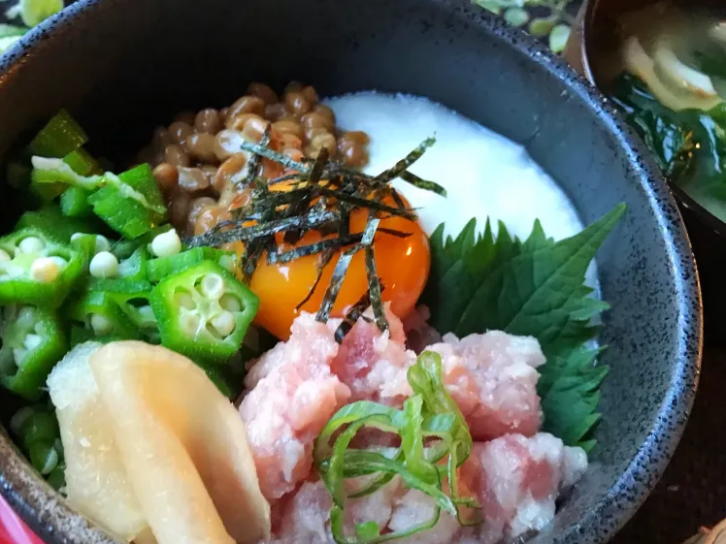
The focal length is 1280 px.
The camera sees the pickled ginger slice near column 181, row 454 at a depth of 22.8 centimetres.
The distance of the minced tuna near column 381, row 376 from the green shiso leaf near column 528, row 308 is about 4.3 centimetres.
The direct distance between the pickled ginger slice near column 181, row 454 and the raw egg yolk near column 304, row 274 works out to 5.4 centimetres.
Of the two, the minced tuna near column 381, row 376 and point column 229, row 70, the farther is point column 229, row 70.
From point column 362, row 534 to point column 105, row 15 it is 12.0 centimetres.
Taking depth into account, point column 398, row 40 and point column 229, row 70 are 4.0 centimetres apart.
